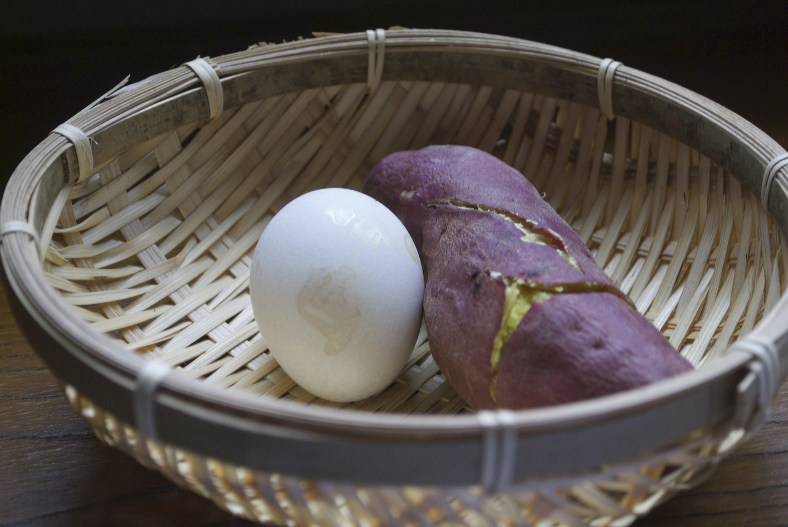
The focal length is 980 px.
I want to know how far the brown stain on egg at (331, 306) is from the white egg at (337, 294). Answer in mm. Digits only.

4

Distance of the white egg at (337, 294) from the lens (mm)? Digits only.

261

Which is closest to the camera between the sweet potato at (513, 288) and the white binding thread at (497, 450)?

white binding thread

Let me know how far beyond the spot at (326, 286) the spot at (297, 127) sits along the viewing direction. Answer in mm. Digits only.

95

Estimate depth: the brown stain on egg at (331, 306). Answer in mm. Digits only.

260

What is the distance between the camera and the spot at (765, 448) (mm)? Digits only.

266

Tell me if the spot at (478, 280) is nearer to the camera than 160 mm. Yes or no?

no

